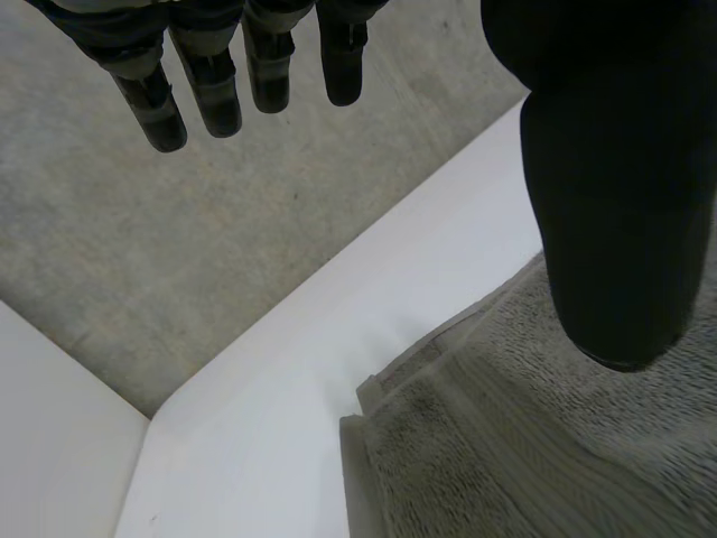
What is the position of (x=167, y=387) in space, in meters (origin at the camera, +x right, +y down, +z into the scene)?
(-0.267, 0.159, 0.607)

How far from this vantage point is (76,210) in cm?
53.0

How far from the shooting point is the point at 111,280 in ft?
1.837

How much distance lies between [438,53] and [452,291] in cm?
40.7

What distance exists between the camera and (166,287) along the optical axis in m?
0.580

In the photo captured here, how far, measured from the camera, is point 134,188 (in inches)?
21.32

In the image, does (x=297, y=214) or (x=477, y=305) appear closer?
(x=477, y=305)

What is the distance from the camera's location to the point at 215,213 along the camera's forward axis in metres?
0.575

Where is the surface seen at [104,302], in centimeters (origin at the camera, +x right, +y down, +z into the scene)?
(-32.8, 3.8, 56.3)

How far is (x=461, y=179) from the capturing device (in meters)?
0.540

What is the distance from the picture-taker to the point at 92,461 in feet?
1.488

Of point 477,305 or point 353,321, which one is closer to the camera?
point 477,305

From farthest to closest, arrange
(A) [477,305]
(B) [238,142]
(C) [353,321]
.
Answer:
1. (B) [238,142]
2. (C) [353,321]
3. (A) [477,305]

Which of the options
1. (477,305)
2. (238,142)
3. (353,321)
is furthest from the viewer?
(238,142)

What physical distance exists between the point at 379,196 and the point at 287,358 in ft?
0.933

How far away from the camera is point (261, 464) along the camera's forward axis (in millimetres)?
333

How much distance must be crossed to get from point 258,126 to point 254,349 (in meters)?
0.283

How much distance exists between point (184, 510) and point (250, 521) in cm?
9.7

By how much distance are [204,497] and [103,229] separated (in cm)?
36.1

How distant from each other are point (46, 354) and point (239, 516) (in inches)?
14.52

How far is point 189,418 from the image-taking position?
1.629 ft

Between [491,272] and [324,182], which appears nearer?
[491,272]

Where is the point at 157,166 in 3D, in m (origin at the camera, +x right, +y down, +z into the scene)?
(-0.250, -0.132, 0.542)
